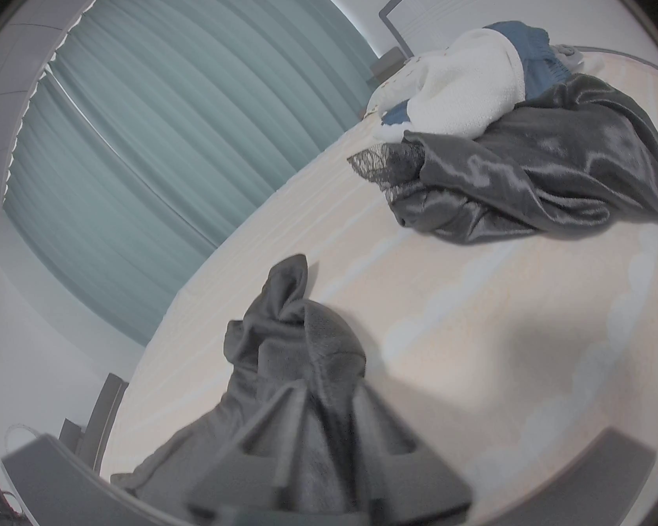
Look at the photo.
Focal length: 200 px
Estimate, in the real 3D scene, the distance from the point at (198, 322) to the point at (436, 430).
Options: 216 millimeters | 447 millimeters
447 millimeters
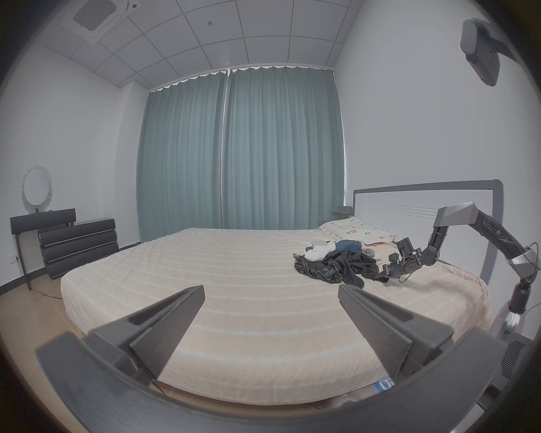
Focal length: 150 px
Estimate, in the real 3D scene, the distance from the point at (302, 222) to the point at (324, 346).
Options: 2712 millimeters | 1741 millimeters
1741 millimeters
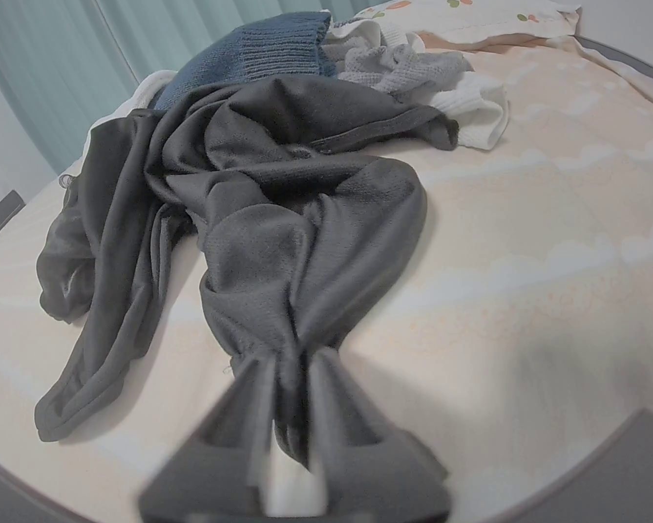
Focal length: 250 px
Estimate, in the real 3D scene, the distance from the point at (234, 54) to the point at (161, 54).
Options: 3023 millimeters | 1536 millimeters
1536 millimeters
